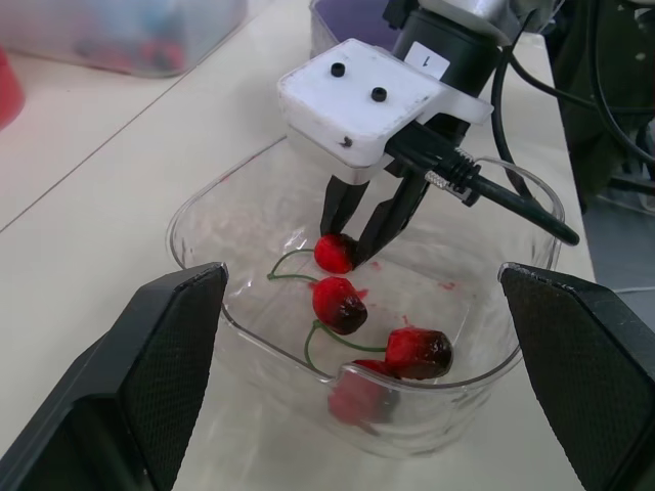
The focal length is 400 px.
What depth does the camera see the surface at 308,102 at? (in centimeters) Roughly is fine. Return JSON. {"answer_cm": 14}
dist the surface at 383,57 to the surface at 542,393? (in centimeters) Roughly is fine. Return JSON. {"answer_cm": 13}
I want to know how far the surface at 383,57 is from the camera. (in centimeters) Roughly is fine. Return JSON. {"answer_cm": 16}
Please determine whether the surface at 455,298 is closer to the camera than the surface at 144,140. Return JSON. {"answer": true}
